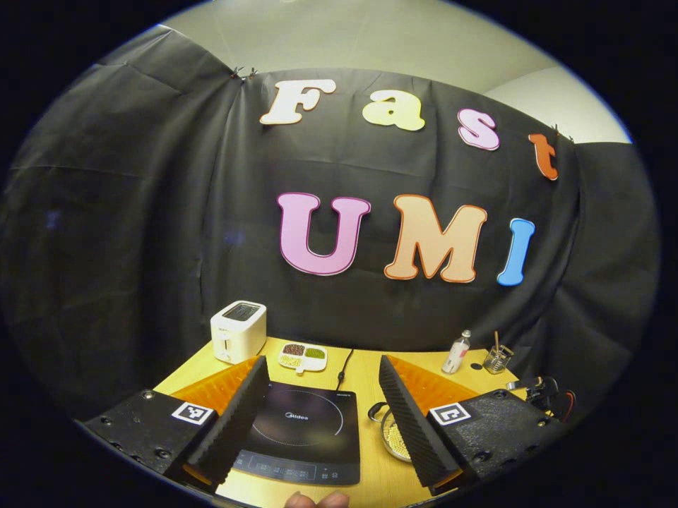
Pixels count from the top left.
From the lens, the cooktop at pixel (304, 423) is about 33.2 cm away.
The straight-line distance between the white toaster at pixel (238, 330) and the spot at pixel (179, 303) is 34.1 cm.
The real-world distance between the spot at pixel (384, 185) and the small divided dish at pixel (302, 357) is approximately 68.6 cm.
